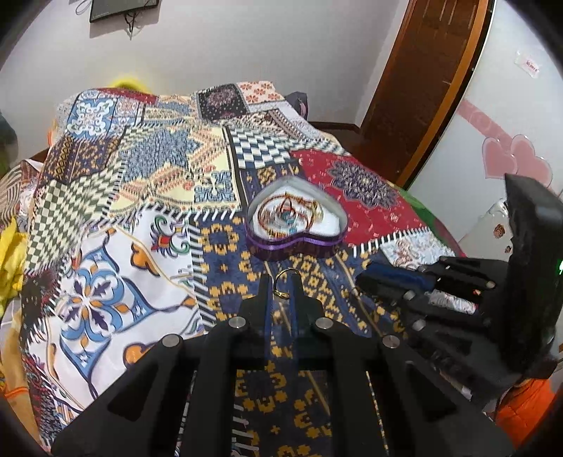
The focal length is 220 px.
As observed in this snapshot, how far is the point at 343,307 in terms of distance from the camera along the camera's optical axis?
0.584 feet

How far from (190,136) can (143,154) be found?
79 millimetres

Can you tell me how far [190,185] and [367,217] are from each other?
222mm

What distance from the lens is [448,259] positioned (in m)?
0.139

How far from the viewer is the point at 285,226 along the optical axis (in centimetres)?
20.3

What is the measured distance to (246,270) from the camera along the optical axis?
194mm

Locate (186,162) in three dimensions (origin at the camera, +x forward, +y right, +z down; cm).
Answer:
(26.2, -12.9, -8.7)

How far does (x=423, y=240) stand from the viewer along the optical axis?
240 millimetres

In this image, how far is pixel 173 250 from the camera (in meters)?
0.184

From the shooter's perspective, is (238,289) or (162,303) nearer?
(162,303)

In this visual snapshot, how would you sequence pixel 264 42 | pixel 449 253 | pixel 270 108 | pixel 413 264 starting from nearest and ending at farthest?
pixel 413 264
pixel 449 253
pixel 270 108
pixel 264 42

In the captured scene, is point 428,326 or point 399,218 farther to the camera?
point 399,218

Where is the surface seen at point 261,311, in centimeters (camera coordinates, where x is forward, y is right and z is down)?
(8.7, -0.9, 3.6)

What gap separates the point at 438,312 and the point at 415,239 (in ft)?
0.538

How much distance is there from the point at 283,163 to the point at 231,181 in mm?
82

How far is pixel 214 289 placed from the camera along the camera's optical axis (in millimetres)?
170

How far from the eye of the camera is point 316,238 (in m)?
0.193

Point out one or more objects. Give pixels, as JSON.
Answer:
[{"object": "thin gold ring", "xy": [283, 284]}]
